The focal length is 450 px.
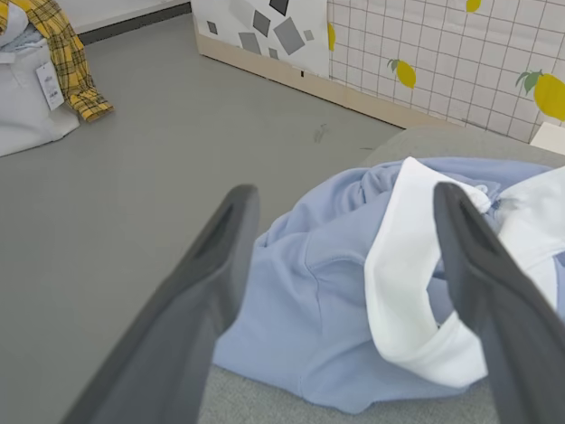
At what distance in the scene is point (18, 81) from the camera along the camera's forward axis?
102.4 centimetres

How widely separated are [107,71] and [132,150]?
20.31 inches

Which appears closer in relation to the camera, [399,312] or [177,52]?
[399,312]

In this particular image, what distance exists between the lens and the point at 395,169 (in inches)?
13.74

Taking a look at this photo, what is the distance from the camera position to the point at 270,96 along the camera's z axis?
1.329 meters

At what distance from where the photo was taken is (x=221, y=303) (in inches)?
3.39

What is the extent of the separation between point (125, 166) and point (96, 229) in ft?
0.696

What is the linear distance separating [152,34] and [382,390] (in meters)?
1.804

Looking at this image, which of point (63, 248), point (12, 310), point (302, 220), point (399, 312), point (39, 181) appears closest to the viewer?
point (399, 312)

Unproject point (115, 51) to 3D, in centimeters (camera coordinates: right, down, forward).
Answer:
(-62.2, -60.3, 165.1)

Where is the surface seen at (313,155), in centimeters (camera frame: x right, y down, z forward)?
(7.8, -14.6, 110.6)

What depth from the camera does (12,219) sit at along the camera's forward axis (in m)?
0.990

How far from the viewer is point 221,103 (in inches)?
51.61

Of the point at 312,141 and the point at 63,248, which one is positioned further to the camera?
the point at 312,141

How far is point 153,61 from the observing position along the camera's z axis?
61.53 inches

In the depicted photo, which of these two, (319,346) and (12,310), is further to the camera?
(12,310)

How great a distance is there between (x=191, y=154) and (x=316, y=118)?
1.170 feet

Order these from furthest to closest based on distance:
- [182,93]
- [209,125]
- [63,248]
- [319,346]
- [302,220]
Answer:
[182,93] > [209,125] > [63,248] > [302,220] > [319,346]

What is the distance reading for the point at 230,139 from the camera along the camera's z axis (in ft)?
3.846

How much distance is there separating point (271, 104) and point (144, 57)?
59.9cm

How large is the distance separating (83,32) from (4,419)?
54.17 inches

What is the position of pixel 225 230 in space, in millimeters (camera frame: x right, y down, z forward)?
(-12, 3, 96)

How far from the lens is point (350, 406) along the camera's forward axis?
25.9 centimetres
